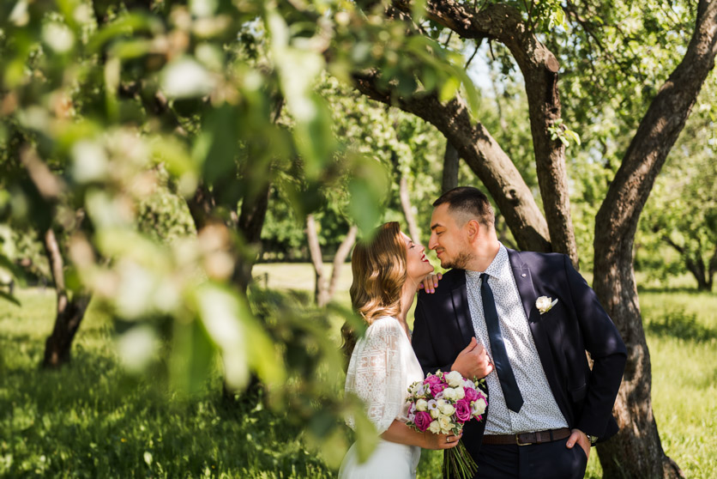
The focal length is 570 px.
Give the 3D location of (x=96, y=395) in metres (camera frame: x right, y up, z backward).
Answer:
(-3.37, -2.00, -7.35)

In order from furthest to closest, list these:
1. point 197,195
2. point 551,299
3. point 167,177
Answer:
point 197,195
point 551,299
point 167,177

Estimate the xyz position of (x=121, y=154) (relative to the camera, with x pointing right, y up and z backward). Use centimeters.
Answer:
(-28, 10, -69)

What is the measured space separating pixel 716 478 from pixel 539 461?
110 inches

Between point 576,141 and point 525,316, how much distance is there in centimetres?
139

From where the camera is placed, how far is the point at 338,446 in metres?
0.82

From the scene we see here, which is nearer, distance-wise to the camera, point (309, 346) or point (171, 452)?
point (309, 346)

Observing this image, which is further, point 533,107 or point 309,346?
point 533,107

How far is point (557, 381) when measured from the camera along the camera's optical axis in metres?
2.94

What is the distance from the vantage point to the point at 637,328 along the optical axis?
14.0 feet

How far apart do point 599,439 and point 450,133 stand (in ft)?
7.09

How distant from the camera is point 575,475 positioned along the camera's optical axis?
2.94 meters

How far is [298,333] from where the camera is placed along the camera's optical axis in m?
0.87

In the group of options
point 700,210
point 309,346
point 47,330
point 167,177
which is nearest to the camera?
point 309,346

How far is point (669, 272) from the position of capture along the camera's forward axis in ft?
69.9

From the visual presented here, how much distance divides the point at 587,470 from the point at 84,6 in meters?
5.31

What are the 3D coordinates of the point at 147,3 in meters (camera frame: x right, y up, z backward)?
(-1.16, 1.29, -3.13)

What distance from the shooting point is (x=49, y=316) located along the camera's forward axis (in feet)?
57.6

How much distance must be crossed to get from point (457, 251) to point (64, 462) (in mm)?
4310

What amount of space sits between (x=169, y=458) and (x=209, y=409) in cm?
141

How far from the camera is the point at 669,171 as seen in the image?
64.5ft

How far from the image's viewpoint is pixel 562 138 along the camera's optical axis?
3955mm

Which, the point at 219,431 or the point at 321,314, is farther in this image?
the point at 219,431
